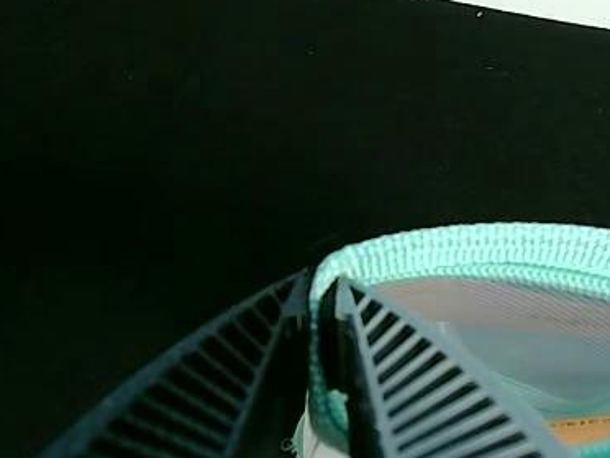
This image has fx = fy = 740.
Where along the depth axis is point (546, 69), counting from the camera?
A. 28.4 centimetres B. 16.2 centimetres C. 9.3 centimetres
A.
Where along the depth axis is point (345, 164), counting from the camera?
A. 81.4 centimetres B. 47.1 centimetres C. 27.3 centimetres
C.
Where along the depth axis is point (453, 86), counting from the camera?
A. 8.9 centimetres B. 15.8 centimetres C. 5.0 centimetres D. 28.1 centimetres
D.
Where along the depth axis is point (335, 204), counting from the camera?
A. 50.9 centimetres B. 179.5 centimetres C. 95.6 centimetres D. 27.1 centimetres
D.
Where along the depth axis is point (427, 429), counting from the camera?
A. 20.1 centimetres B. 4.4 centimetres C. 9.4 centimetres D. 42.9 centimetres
C.
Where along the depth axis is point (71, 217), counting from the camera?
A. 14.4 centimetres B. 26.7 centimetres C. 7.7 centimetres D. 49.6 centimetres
B.
